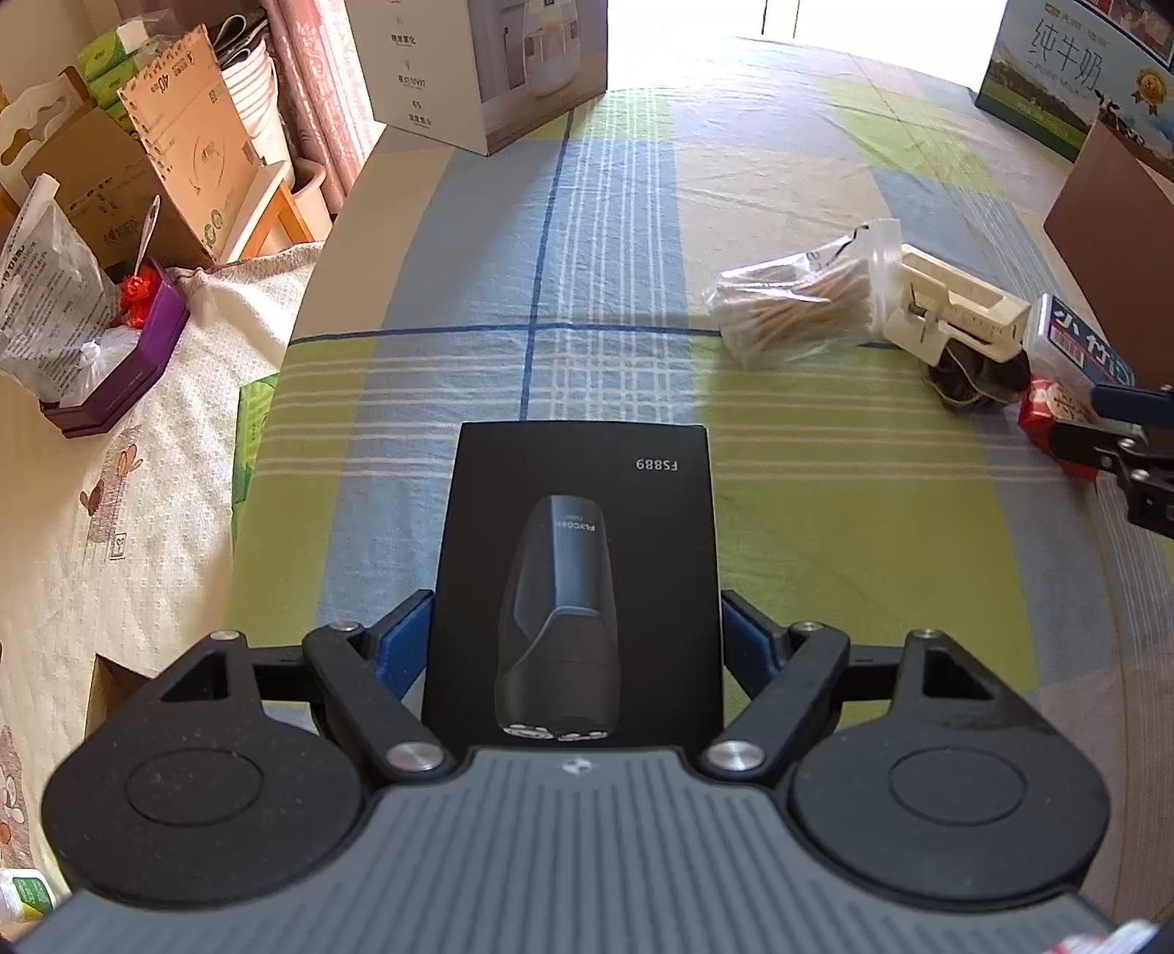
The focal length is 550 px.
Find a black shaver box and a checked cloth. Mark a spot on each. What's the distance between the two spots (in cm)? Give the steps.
Black shaver box: at (580, 558), depth ≈ 13.2 cm
Checked cloth: at (844, 514), depth ≈ 20.0 cm
Difference across the image ≈ 10.7 cm
Depth difference = 20.0 − 13.2 = 6.8 cm
Total distance = √(difference across the image² + depth difference²) = √(10.7² + 6.8²) = 12.7 cm
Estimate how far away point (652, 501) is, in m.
0.144
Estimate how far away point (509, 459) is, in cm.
15.2
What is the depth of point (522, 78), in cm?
28.6
